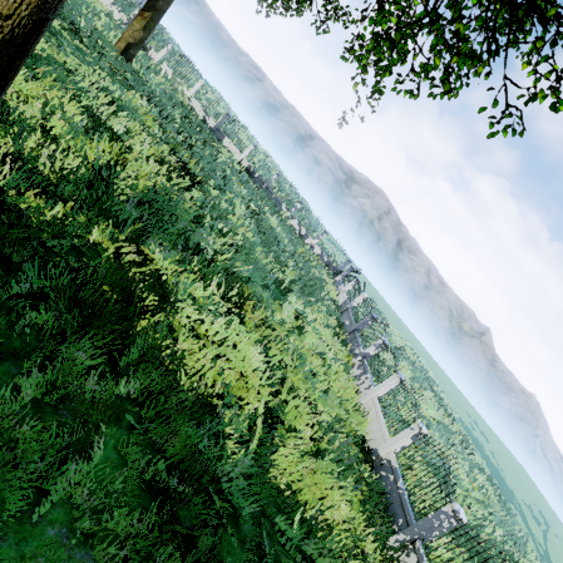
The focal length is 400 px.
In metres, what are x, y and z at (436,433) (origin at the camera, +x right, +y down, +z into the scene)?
(10.08, 9.80, 26.43)

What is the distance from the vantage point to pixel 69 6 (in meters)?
19.0

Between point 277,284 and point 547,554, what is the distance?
115 feet

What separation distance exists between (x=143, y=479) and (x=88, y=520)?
123 cm

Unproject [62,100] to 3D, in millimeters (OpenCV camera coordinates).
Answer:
(-6551, -5402, 11767)

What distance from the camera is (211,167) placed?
23326 mm

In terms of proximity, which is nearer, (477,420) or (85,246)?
(85,246)

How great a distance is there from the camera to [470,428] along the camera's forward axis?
4981cm

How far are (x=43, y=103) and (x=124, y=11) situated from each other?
3256 centimetres

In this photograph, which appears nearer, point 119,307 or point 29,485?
point 29,485

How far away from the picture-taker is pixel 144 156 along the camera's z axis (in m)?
14.1

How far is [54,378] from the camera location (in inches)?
223

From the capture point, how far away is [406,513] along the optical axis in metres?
11.5

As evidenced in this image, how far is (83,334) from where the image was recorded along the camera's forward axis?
6.57 m

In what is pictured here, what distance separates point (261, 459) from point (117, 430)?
3.54m

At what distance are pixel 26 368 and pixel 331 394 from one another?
11.7 metres

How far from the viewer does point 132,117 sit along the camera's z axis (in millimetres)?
17095

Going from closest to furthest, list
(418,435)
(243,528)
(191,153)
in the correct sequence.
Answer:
1. (243,528)
2. (418,435)
3. (191,153)

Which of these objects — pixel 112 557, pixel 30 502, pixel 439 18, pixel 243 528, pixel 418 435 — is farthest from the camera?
pixel 418 435

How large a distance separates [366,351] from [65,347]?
15654mm

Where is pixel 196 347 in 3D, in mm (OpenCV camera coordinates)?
(-1965, 1517, 9290)

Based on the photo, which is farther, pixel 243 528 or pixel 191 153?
pixel 191 153

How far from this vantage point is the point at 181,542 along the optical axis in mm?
5966
